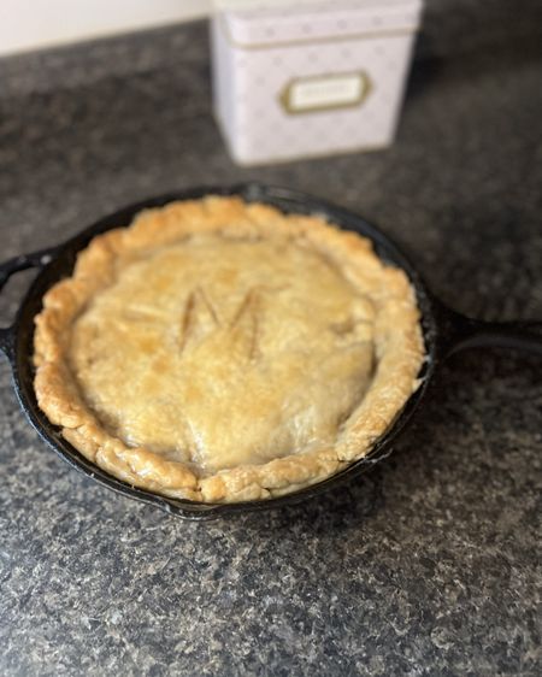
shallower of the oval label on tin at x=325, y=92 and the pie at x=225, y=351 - the pie
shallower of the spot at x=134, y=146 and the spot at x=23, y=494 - the spot at x=23, y=494
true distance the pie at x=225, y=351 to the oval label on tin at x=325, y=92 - 10.0 inches
